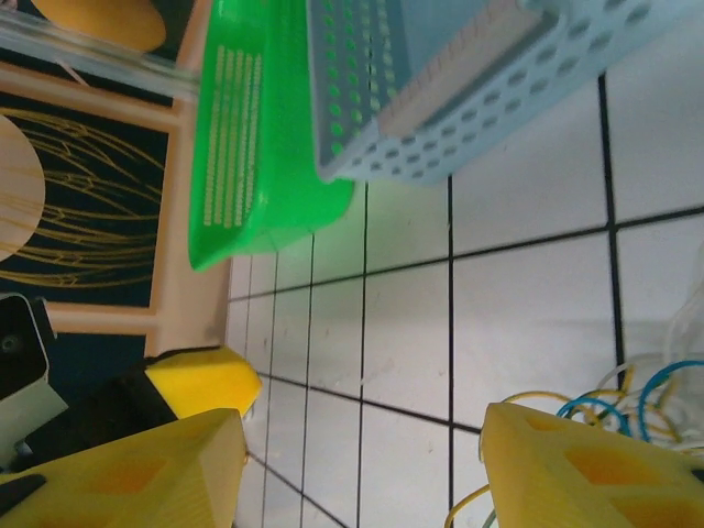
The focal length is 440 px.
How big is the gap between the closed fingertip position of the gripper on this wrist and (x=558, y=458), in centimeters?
4.0

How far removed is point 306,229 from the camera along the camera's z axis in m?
0.41

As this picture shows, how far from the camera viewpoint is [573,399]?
18.5 centimetres

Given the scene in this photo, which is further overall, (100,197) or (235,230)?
(100,197)

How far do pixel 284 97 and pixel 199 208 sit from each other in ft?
0.82

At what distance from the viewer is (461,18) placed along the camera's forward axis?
281 millimetres

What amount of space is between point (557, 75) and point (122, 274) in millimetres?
691

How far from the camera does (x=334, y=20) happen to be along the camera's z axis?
301mm

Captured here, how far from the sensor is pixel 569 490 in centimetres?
5.8

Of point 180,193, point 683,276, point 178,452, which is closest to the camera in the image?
point 178,452

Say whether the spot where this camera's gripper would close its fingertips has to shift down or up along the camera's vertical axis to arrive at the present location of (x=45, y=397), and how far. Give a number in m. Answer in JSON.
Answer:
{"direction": "down", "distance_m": 0.025}

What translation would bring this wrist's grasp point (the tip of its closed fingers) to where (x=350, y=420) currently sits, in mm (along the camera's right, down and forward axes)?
(-3, 90, 261)

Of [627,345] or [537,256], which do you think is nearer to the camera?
[627,345]

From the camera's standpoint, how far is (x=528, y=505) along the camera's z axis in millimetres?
71

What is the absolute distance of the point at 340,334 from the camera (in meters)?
0.38

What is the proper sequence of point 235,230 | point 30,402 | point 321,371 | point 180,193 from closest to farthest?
1. point 30,402
2. point 321,371
3. point 235,230
4. point 180,193

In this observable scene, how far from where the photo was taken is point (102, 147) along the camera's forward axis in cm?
70.3

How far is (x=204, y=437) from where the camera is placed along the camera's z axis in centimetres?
7.6

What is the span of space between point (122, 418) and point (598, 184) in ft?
0.83

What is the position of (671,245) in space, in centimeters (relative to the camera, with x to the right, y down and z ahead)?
(12.4, -0.9, 16.7)

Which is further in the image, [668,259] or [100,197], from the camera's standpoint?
[100,197]

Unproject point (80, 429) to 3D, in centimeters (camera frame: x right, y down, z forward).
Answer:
(-12.5, 7.4, 19.8)

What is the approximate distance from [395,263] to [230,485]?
248mm

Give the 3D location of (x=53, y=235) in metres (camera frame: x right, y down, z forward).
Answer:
(-0.454, -0.050, 0.655)

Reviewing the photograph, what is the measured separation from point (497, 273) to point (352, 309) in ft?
0.51

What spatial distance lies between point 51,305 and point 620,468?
758 mm

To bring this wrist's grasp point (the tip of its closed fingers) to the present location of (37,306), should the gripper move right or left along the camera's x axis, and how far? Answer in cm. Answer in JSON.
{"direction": "left", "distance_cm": 15.1}
